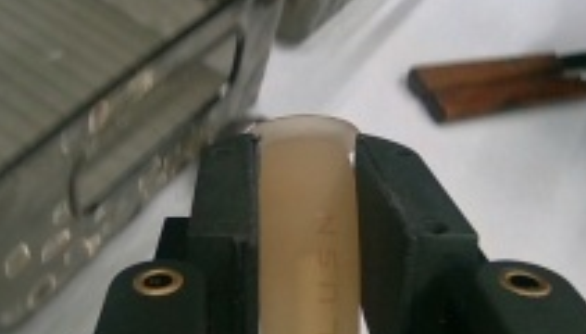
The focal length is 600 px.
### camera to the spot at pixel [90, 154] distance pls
The camera is 164 millimeters from the spot at pixel [90, 154].

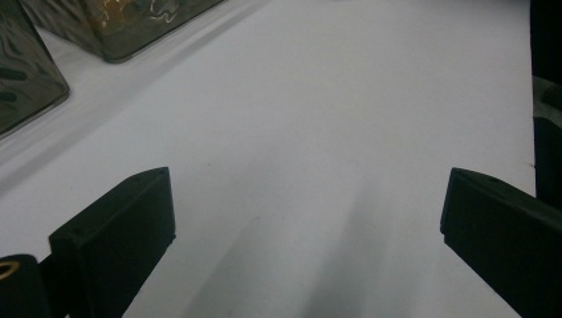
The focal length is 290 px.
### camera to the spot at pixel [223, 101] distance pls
The camera is 184 millimeters from the spot at pixel [223, 101].

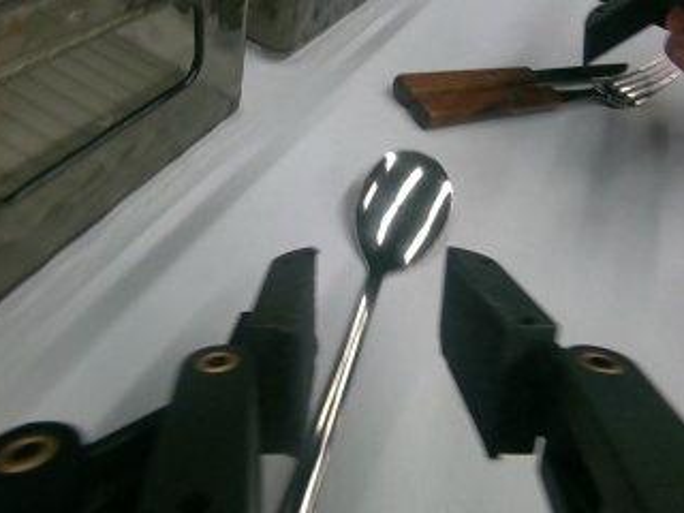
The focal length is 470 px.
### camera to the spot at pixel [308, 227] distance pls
The camera is 176 millimeters from the spot at pixel [308, 227].

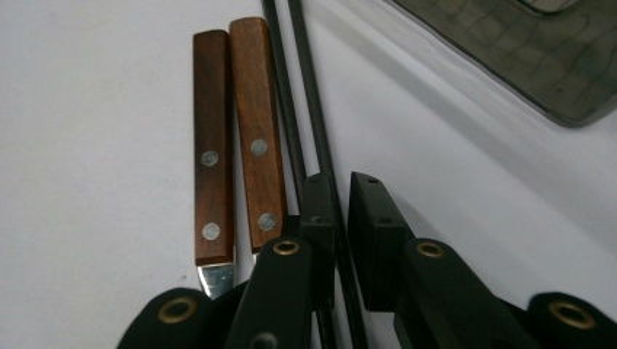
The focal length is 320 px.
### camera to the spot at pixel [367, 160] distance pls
The camera is 121 millimeters from the spot at pixel [367, 160].

